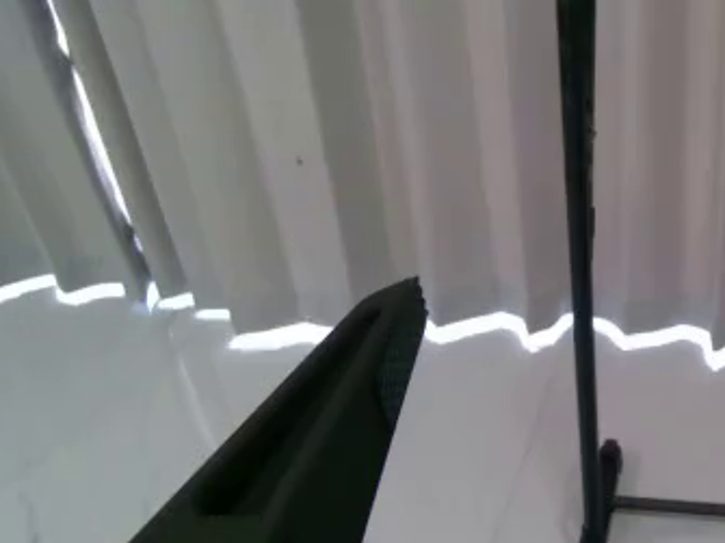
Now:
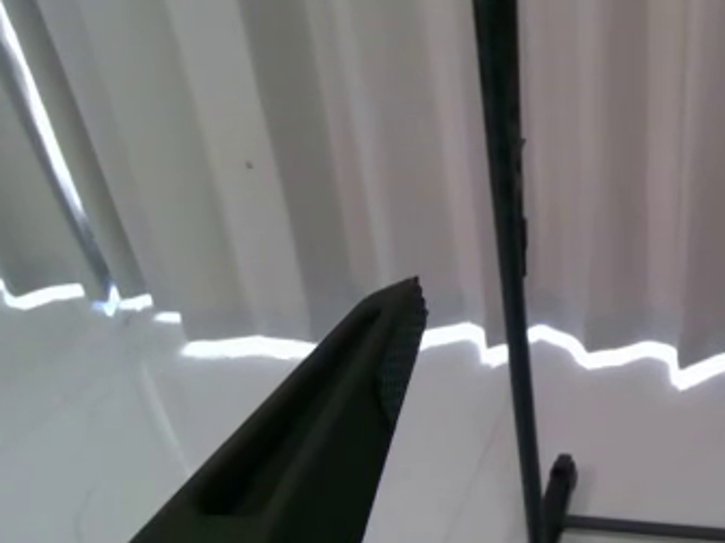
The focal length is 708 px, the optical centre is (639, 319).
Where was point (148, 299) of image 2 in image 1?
[189, 298]
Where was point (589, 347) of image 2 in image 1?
[627, 330]
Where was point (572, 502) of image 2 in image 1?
[620, 484]
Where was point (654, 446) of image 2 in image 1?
[694, 431]
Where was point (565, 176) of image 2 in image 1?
[605, 170]
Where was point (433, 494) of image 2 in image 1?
[486, 477]
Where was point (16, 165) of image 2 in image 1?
[66, 164]
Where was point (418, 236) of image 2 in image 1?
[459, 229]
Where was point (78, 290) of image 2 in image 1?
[120, 290]
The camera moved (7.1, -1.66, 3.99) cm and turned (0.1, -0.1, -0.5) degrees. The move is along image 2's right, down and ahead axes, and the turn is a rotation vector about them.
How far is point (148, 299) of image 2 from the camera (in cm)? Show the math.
Same point in image 1: (189, 298)
Lens distortion: too large to triangulate
Estimated depth ≈ 143.2 cm
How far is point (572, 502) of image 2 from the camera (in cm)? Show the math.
Same point in image 1: (620, 484)
Lens distortion: small
Corrected for the turn = (620, 484) rotated by (-0.1, 0.1, 0.5) degrees = (620, 485)
Parallax in x = 620 - 572 = 48 px
Pixels from centre = 620 - 639 = -19 px
Depth = (focal length · move right - pixels from centre · move ahead) / parallax = (708 · 7.1 - (-19) · 3.99) / 48 = (5026.8 - (-75.81)) / 48 = 5102.61 / 48 = 106.3 cm
